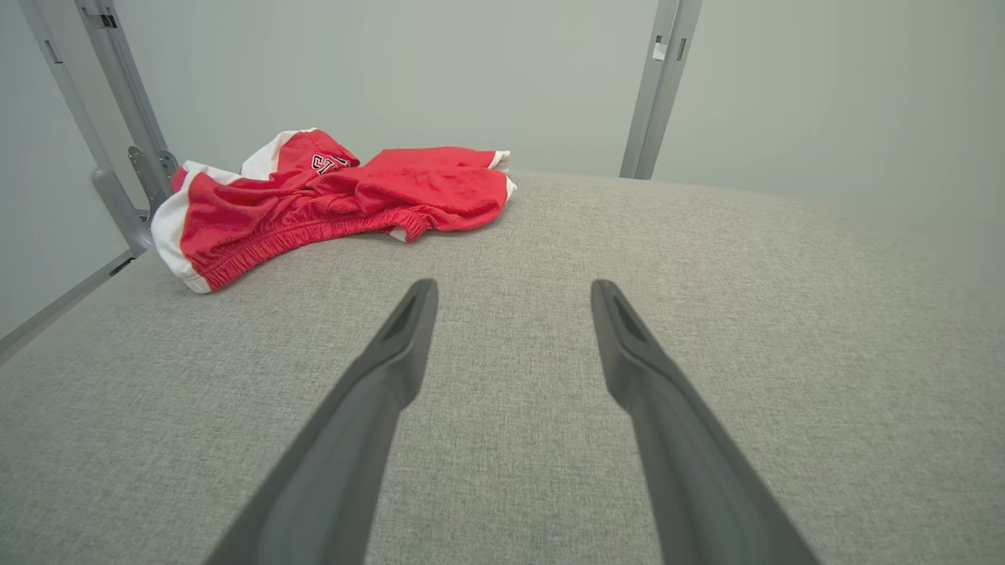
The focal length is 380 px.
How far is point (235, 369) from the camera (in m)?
0.213
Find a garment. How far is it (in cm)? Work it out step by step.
Position in the image: (301, 198)
Edge pixels: (153, 234), (497, 151)
Apparent size = sqrt((497 - 153)^2 + (234 - 151)^2) = 354 px
Real size: about 30.4 cm
Depth = focal length * real size / apparent size = 380 * 30.4 / 354 = 32.6 cm
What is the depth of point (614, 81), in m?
0.688
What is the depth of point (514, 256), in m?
0.300
